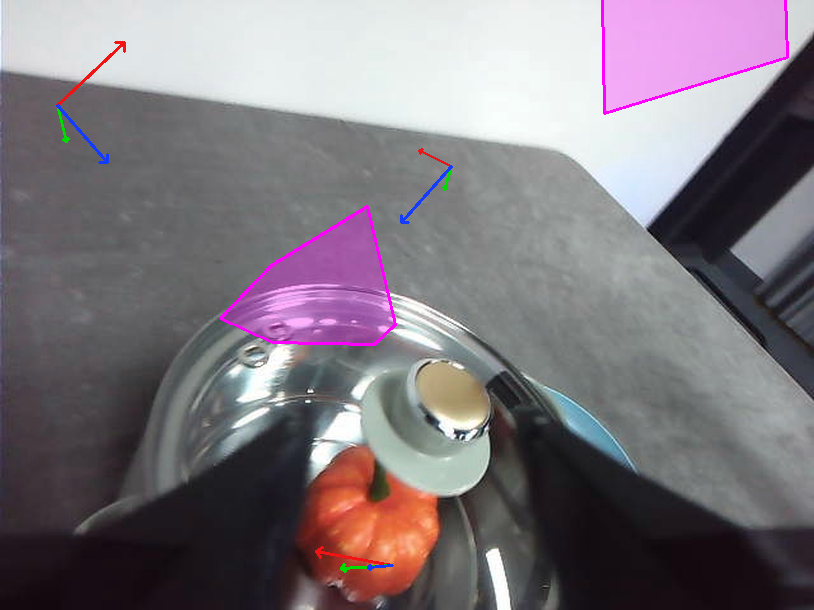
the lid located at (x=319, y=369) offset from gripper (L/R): Left: 6 cm
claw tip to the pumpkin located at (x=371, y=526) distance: 19 cm
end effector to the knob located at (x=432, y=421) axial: 10 cm
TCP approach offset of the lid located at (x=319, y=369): 22 cm
